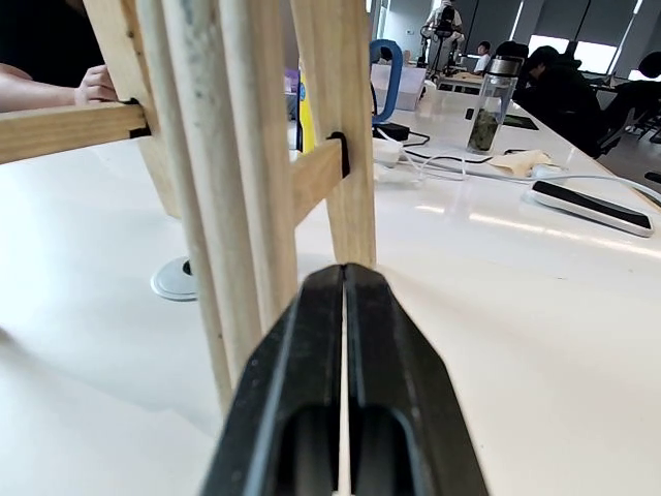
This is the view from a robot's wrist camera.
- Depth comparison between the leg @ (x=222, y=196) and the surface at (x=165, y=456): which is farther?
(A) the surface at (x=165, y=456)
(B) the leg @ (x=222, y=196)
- A
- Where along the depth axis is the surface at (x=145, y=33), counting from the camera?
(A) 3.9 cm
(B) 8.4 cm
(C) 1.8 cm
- B
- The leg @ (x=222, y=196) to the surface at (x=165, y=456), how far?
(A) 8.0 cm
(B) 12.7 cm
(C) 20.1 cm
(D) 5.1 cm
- B
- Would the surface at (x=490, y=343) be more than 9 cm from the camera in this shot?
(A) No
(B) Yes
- B
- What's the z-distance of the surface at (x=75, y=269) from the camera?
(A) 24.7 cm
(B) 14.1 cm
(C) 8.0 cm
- A
